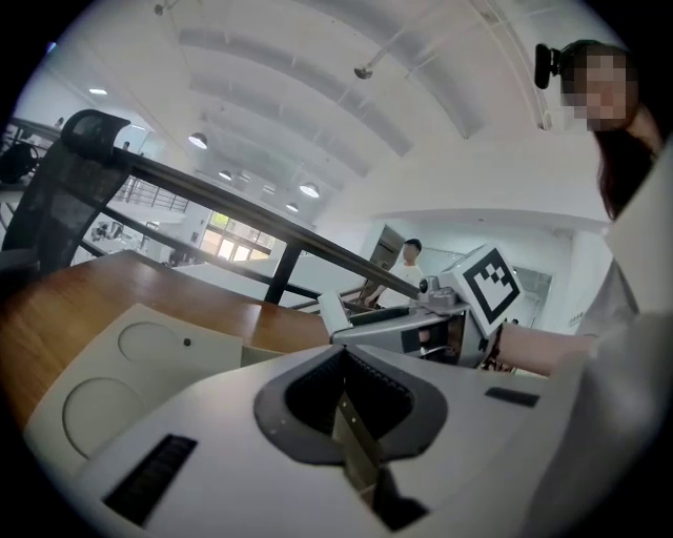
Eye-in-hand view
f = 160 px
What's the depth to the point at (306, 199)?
It's roughly 5.43 m from the lens.

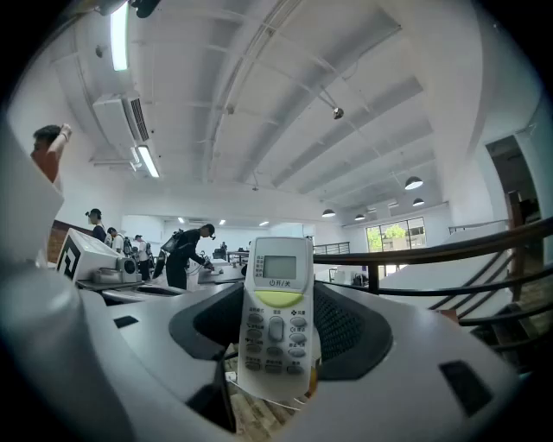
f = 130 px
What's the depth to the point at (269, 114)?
It's roughly 2.18 m from the lens.

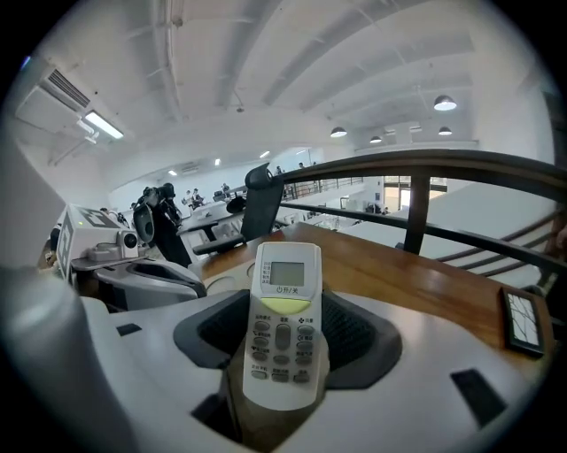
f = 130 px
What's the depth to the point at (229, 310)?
It's roughly 0.06 m from the lens.

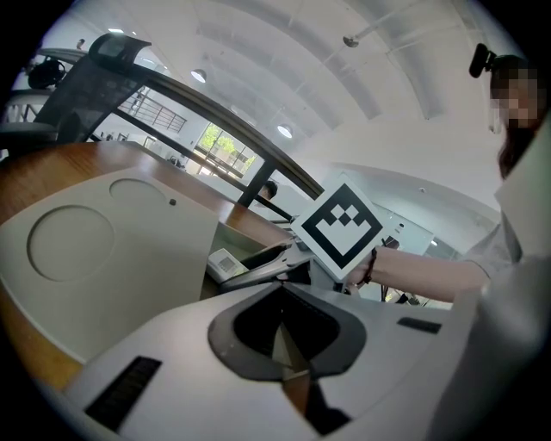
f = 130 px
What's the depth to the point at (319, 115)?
It's roughly 3.16 m from the lens.

